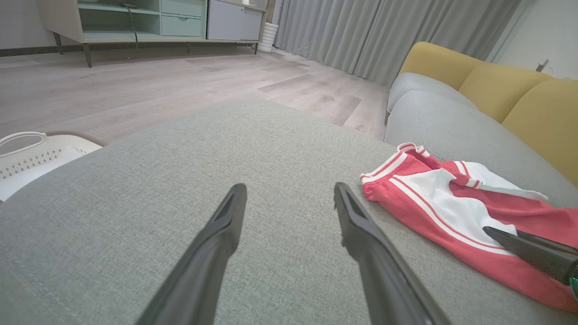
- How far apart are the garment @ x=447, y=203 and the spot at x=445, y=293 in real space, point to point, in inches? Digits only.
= 4.1
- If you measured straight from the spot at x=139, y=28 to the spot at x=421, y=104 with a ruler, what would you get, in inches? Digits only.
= 76.1
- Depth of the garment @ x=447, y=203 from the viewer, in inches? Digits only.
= 9.8
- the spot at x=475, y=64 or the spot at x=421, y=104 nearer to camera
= spot at x=421, y=104
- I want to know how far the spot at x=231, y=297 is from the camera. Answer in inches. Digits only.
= 6.2
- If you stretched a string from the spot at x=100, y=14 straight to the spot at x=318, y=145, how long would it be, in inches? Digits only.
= 73.4
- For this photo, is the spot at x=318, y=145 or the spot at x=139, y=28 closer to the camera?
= spot at x=318, y=145
